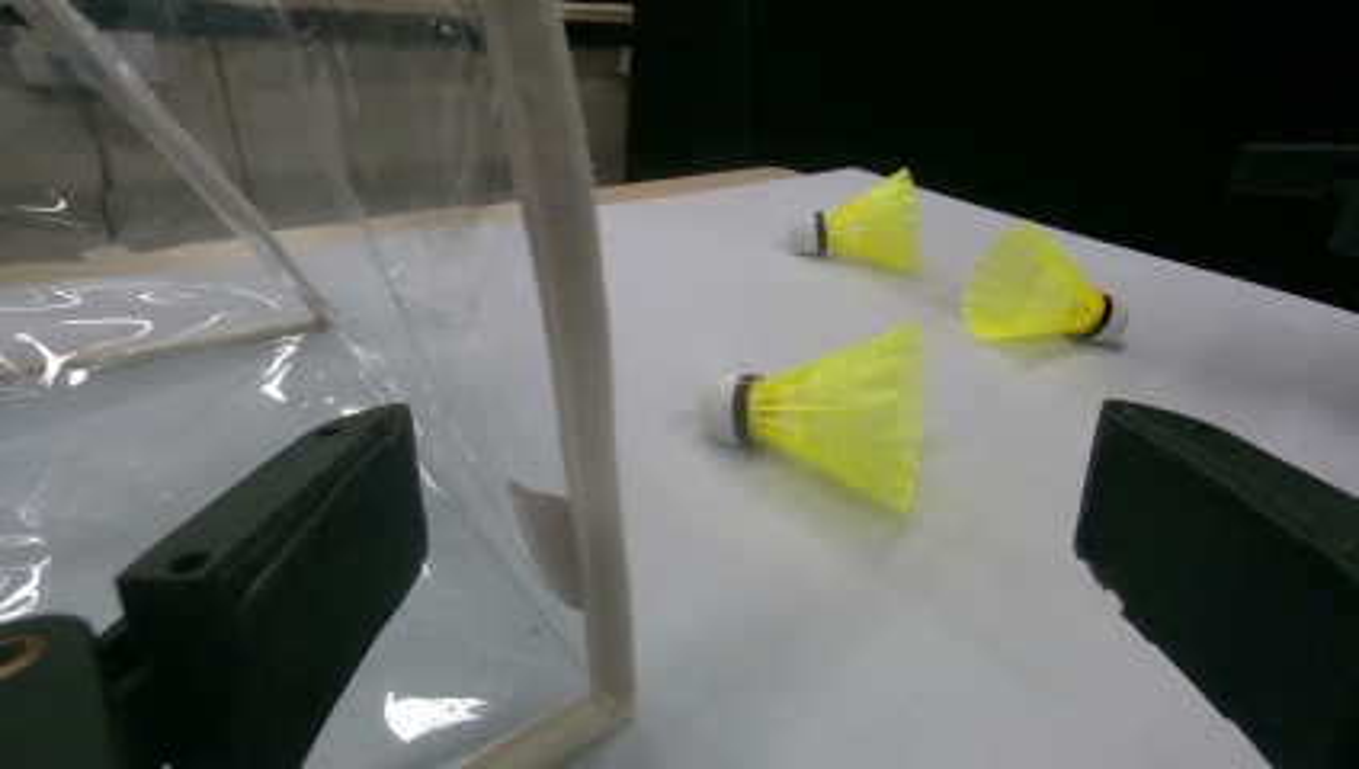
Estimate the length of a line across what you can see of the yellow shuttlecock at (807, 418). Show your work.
Real size ≈ 7.8 cm
Opposite edges: (703, 418), (918, 418)
Size in the image = 918 - 703 = 215 px
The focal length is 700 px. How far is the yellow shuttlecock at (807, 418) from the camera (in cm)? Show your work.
Distance from the camera = focal length × real size / size in the image = 700 × 7.8 / 215 = 25.4 cm
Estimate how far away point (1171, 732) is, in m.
0.178
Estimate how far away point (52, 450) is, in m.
0.231
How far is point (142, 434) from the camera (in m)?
0.243
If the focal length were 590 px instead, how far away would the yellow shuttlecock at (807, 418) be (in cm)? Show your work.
Distance from the camera = focal length × real size / size in the image = 590 × 7.8 / 215 = 21.4 cm
